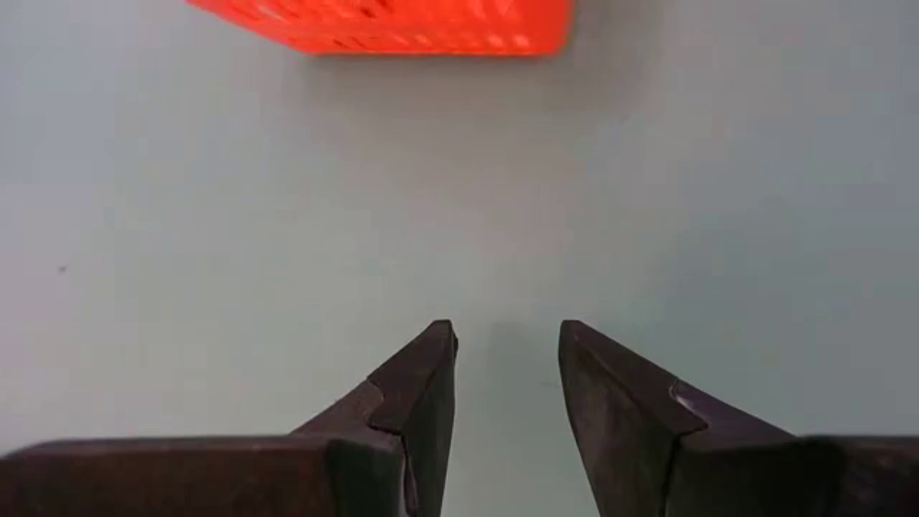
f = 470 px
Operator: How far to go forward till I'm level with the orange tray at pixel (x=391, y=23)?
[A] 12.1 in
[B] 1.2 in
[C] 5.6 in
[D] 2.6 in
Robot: [B] 1.2 in
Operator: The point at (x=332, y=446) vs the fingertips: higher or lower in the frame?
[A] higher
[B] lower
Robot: [B] lower
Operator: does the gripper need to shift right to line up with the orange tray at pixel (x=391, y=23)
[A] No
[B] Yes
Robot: [A] No
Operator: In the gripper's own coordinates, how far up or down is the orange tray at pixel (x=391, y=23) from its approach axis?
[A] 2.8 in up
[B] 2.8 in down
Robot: [A] 2.8 in up
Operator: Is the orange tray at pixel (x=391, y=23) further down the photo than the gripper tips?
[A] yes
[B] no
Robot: [B] no
